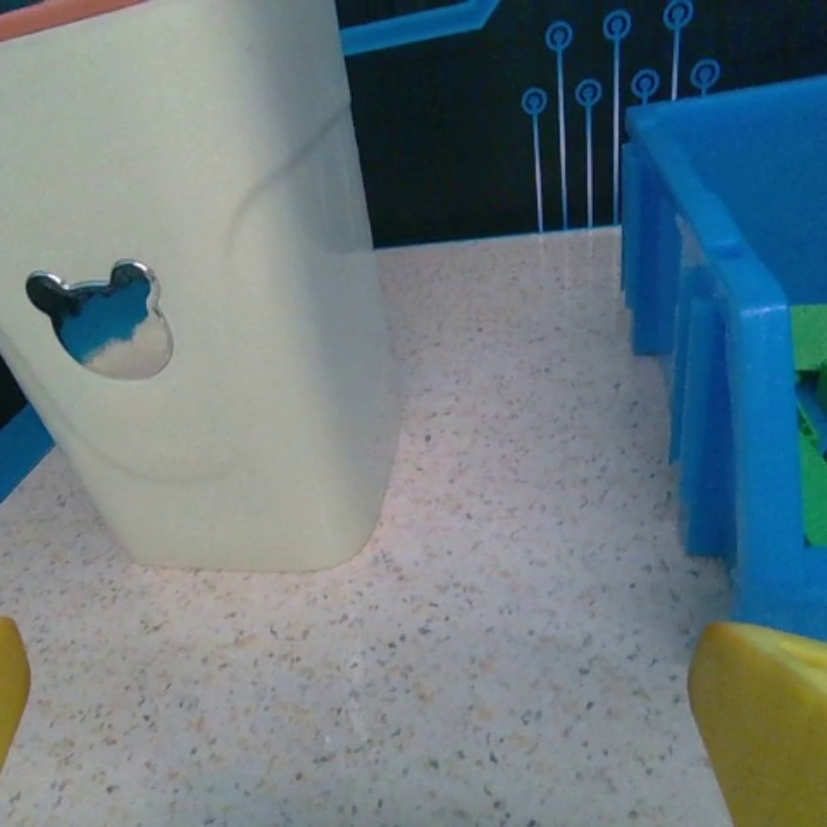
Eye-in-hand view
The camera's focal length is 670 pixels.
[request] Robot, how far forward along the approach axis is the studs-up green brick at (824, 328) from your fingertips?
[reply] 19.9 cm
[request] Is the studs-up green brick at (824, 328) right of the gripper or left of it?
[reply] right
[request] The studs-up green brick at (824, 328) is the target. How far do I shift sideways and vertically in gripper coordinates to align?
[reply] 19.6 cm right and 2.2 cm down
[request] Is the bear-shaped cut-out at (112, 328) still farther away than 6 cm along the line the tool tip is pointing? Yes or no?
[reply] yes
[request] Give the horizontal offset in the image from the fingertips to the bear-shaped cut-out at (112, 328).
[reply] 7.7 cm left
